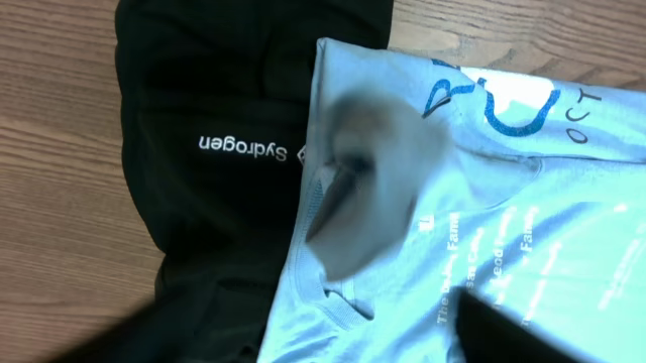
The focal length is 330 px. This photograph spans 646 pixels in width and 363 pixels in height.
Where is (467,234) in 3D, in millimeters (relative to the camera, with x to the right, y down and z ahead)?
(118, 43, 269)

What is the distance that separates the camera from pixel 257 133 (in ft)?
0.658

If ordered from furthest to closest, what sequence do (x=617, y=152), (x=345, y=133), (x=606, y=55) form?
(x=617, y=152)
(x=606, y=55)
(x=345, y=133)

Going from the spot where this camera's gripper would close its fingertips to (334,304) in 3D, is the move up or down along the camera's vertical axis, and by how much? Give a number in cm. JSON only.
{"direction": "down", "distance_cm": 6.5}

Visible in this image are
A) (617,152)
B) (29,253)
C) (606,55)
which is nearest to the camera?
(606,55)

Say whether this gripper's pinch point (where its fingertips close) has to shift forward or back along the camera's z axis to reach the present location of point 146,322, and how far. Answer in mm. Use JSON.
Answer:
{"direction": "back", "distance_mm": 28}

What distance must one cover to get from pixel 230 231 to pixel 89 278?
0.603ft

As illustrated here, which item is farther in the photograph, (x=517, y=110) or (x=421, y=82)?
(x=517, y=110)

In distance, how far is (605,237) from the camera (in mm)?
270

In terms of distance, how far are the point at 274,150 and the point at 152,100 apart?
7.6cm

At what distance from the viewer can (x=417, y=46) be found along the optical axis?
0.737ft

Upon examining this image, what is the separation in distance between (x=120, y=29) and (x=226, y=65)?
72mm

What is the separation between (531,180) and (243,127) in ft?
0.698

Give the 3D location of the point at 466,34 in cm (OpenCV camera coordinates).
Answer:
(9.7, -10.1, 22.1)

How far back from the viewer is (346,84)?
7.88 inches

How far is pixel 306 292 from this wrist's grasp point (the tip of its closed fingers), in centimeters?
15.9

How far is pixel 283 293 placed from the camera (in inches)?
9.54

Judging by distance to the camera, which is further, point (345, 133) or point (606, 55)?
point (606, 55)

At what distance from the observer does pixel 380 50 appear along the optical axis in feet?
0.672

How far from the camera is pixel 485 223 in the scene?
266 mm

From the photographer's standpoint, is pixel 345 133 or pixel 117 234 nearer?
pixel 345 133

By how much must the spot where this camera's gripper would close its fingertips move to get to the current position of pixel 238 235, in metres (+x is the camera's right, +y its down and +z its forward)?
(-0.053, 0.000, 0.111)

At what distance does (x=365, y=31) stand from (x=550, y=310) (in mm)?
291

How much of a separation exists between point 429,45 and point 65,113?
0.270 m

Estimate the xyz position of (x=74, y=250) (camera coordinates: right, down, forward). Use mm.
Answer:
(-217, 59, 282)

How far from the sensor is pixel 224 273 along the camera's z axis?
23.2cm

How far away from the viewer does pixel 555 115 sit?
233mm
